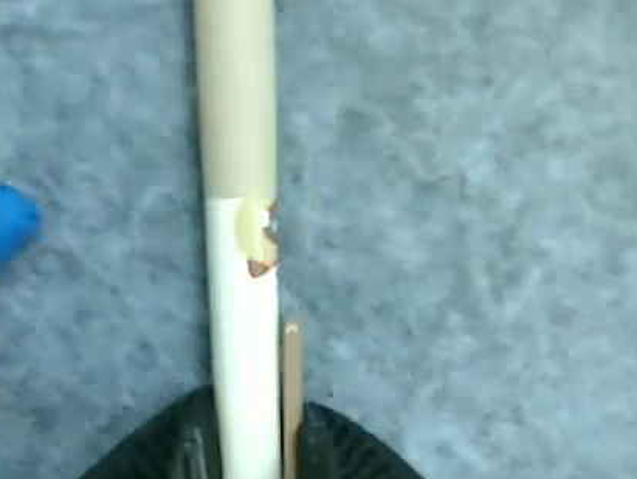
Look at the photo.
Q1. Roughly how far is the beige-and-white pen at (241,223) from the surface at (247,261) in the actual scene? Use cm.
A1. 0.6 centimeters

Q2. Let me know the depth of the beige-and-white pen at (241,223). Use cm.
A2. 10.1 centimeters

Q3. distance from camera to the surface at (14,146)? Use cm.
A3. 10.8 centimeters

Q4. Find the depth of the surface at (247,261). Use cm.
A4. 10.2 centimeters

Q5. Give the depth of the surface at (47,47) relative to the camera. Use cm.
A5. 10.5 centimeters

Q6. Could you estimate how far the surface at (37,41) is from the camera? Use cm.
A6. 10.5 centimeters

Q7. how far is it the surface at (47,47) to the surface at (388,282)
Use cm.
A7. 6.4 centimeters

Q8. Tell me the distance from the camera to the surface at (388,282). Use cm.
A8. 11.6 centimeters

